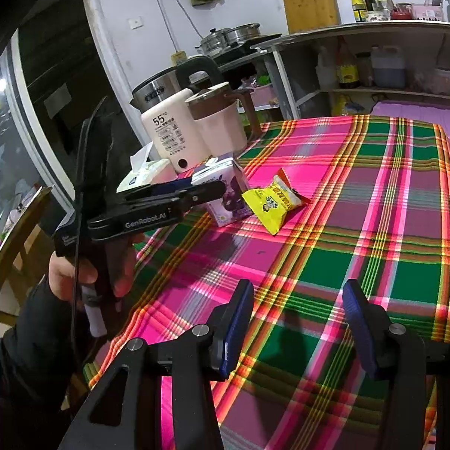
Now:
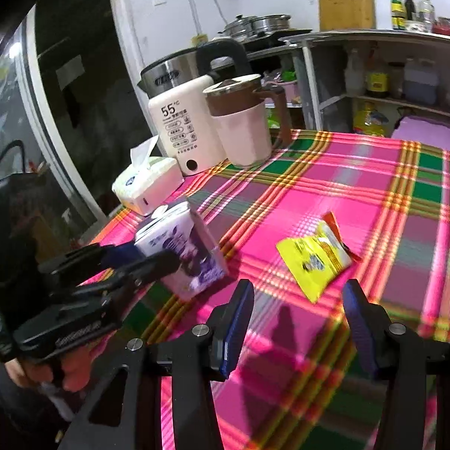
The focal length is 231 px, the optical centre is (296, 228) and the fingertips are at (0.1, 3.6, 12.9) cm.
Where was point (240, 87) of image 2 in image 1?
[213, 94]
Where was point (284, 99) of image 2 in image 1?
[250, 99]
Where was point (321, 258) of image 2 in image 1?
[274, 199]
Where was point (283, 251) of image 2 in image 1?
[247, 198]
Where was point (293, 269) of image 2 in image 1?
[257, 212]
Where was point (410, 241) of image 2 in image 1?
[353, 185]
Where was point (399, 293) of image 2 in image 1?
[341, 220]
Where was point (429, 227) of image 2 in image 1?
[371, 173]
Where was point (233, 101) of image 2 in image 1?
[209, 106]
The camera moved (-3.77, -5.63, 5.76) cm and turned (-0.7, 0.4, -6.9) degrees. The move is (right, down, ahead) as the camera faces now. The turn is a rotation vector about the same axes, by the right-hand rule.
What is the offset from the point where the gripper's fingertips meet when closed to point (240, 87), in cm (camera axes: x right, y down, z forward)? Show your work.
In image 1: (213, 94)
Lens distortion: too large to triangulate
Estimated depth ≈ 25.9 cm
Right of the camera ≈ -7.4 cm
Down from the camera ≈ -18.7 cm
From the fingertips = (right, down, depth) − fingertips = (-7.4, -18.7, 25.9) − (0.1, 3.6, 12.9) = (-7.5, -22.3, 13.0) cm
Is that point where the fingertips would close? no
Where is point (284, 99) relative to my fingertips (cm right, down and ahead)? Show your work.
In image 1: (250, 99)
Lens distortion: too large to triangulate
Estimated depth ≈ 27.7 cm
Right of the camera ≈ -1.5 cm
Down from the camera ≈ -17.5 cm
From the fingertips = (right, down, depth) − fingertips = (-1.5, -17.5, 27.7) − (0.1, 3.6, 12.9) = (-1.6, -21.1, 14.8) cm
Is that point where the fingertips would close? no
